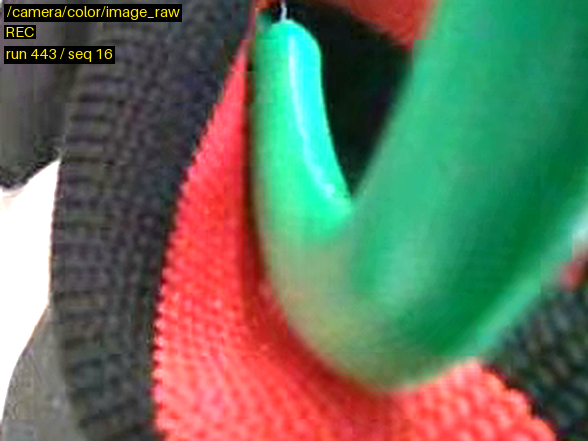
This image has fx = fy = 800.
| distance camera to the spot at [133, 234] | 6.4 centimeters |
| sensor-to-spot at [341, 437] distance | 6.8 centimeters |
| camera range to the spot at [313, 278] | 7.0 centimeters |
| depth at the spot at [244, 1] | 6.5 centimeters |
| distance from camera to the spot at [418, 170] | 6.5 centimeters |
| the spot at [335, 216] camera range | 7.1 centimeters |
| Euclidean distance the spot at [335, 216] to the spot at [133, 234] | 1.8 centimeters |
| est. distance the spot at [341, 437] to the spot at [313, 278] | 1.3 centimeters |
